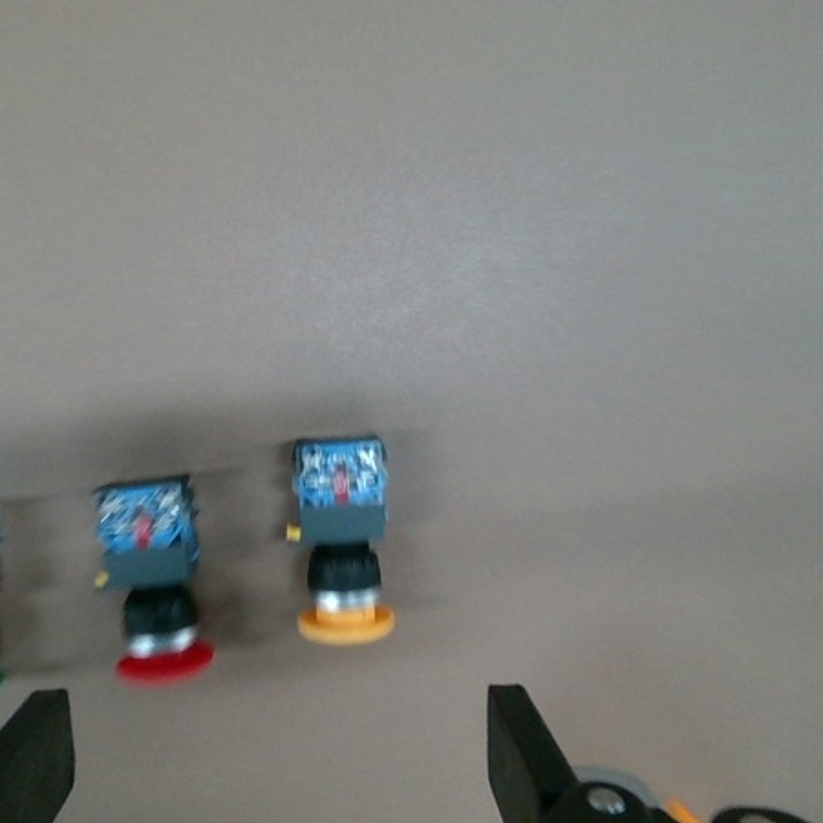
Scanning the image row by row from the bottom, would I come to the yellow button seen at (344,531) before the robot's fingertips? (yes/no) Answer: No.
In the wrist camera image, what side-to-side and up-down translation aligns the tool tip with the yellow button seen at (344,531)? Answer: 19 mm right and 11 mm up, roughly.
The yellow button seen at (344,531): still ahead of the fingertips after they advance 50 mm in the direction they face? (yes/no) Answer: yes
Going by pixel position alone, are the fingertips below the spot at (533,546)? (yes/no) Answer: Yes.
